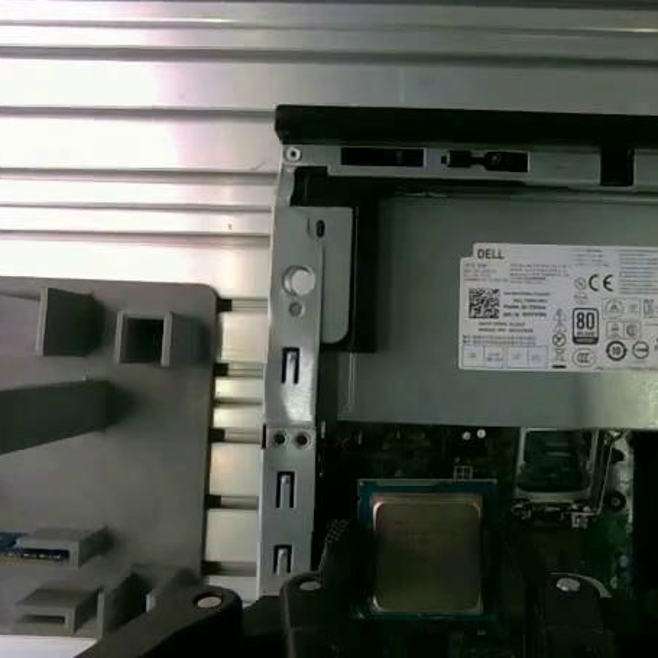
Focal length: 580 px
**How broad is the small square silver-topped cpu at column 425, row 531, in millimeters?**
~28mm

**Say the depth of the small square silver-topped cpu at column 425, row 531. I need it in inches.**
~6.0in

